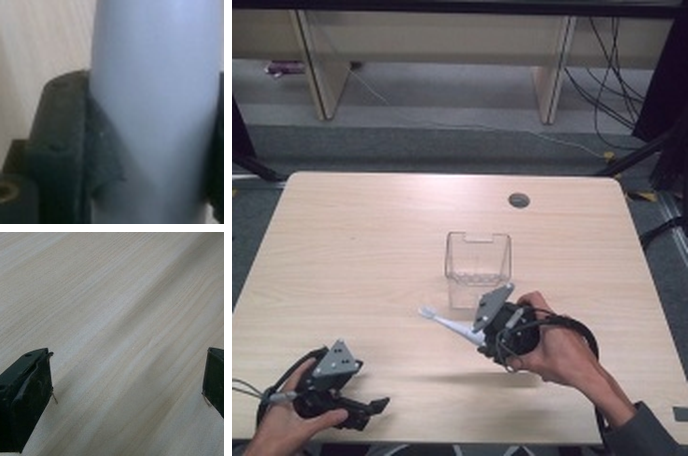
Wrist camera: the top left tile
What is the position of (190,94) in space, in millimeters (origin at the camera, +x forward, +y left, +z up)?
(87, -14, 3)

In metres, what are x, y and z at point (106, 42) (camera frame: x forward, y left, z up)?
(0.087, 0.001, 0.012)

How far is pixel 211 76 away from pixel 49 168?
1.34 inches

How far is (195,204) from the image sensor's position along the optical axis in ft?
0.313

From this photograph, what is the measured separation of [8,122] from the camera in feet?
0.610

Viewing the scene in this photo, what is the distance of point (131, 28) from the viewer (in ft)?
0.276

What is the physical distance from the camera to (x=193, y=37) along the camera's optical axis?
0.276 ft

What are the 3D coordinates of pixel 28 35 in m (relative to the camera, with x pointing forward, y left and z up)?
(0.192, 0.033, 0.030)

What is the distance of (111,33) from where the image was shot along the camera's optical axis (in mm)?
86

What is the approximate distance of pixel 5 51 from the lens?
190 mm

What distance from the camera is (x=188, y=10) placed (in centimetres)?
8.3

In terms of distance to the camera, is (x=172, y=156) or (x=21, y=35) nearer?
(x=172, y=156)

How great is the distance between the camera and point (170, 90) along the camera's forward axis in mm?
86

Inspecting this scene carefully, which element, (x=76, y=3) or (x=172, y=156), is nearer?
(x=172, y=156)

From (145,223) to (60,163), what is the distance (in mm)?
28

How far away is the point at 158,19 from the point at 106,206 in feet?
0.122

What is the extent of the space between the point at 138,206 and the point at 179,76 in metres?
0.026

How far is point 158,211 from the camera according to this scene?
94 mm
